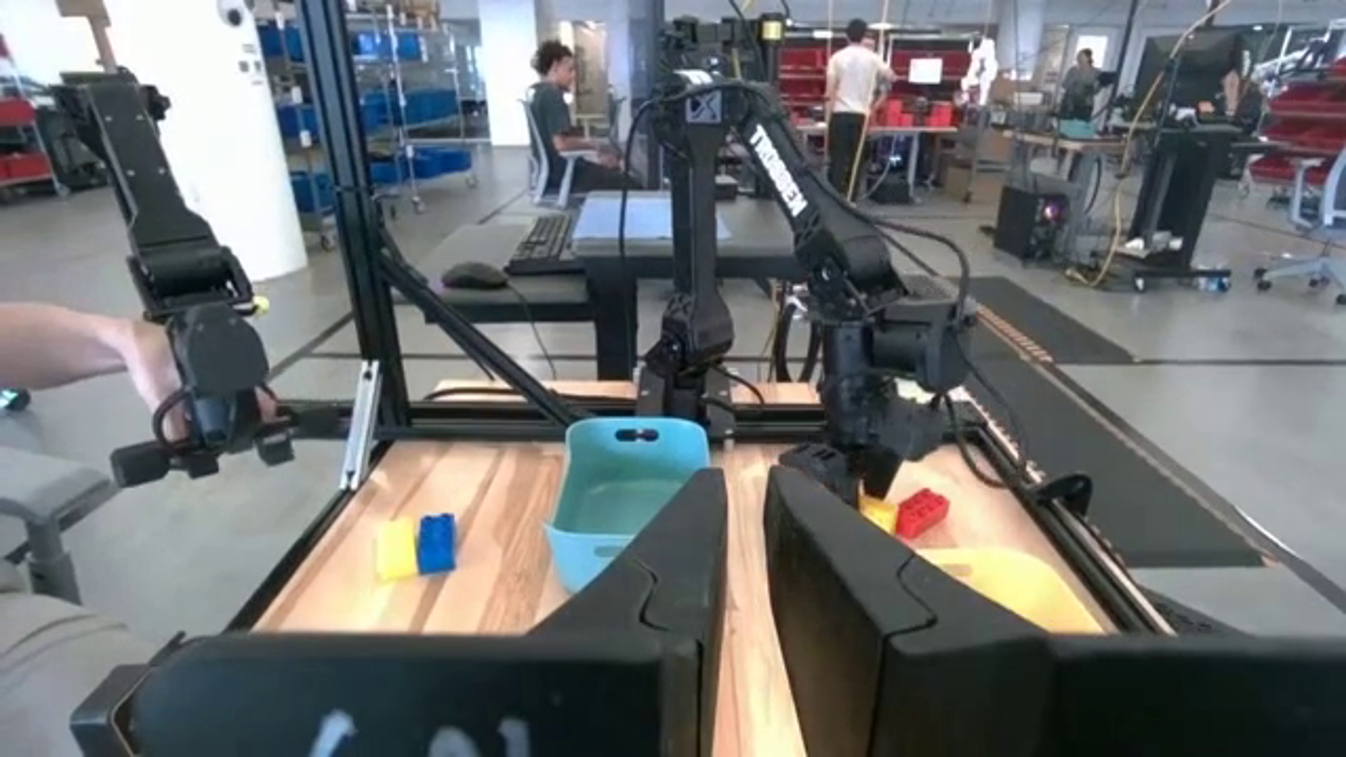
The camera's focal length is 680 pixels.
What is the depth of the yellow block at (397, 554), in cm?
65.7
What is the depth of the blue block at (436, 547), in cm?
63.2
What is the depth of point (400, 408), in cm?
84.5
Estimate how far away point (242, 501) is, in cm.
216.2
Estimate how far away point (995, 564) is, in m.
0.54
